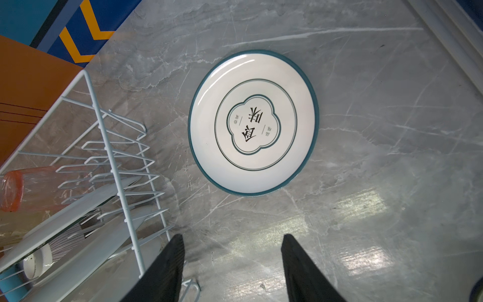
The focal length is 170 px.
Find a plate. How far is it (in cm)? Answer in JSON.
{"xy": [253, 117], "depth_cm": 23.0}
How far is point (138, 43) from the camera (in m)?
0.337
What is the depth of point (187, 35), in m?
0.290
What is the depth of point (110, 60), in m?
0.370
